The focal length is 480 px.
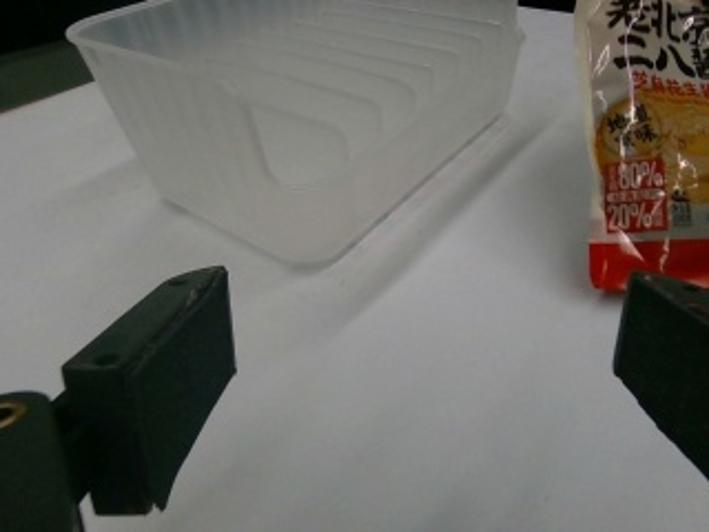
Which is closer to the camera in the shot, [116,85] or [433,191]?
[116,85]

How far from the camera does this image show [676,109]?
0.192 m

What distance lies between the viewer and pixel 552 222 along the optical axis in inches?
9.62

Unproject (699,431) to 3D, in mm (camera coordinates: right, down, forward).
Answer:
(57, 27, 76)

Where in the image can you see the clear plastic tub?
(309, 123)

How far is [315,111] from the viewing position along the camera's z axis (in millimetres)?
315

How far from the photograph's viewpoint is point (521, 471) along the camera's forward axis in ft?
0.501

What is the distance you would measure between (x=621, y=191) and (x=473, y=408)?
112mm

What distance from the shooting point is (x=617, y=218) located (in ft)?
0.650

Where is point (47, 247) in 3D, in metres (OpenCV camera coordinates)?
(-0.159, -0.010, 0.255)

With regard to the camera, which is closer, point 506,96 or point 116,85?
point 116,85

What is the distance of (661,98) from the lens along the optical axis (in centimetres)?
19.4

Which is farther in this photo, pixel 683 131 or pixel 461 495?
pixel 683 131

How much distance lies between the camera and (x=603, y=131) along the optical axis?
20.0 cm

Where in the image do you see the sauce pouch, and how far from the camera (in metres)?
(670, 145), 0.192 metres

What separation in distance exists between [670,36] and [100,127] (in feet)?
1.168

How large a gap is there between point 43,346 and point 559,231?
0.242 meters

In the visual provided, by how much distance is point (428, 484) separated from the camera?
0.152 m

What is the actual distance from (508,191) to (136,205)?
0.696 ft
